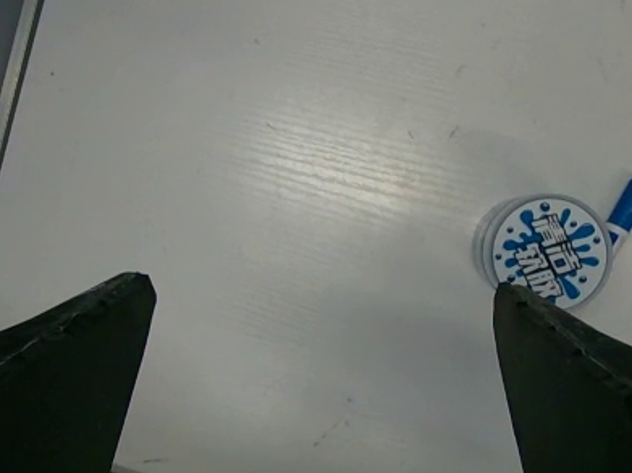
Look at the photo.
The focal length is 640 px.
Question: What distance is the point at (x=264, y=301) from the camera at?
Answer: about 41.5 centimetres

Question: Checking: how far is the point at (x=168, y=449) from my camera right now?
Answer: about 42.7 centimetres

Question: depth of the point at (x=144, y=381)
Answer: about 42.8 centimetres

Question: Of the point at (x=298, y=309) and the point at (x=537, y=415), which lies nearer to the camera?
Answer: the point at (x=537, y=415)

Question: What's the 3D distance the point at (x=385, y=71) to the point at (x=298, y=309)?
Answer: about 16.2 centimetres

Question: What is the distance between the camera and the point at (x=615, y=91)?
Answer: about 38.0 centimetres

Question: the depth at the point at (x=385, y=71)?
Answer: about 40.1 centimetres

